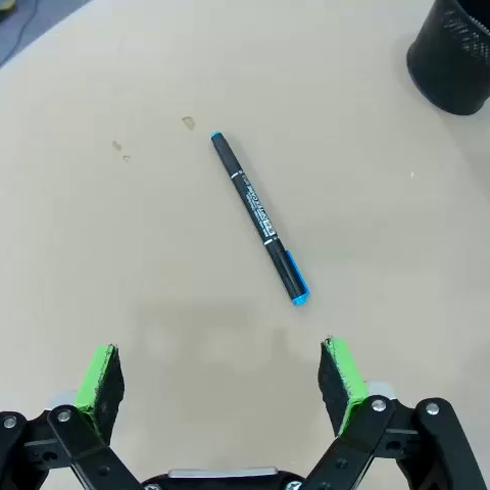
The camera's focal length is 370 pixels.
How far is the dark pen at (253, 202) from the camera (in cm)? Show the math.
Physical size ≈ 13.2 cm
Edges: (218, 132), (304, 303)
Size in pixels = √((304 - 218)² + (303 - 132)²) = 191 px
Depth = focal length × physical size / size in pixels = 370 × 13.2 / 191 = 25.6 cm
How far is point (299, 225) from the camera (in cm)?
24.6
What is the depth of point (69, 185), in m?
0.274
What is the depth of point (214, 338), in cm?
24.6
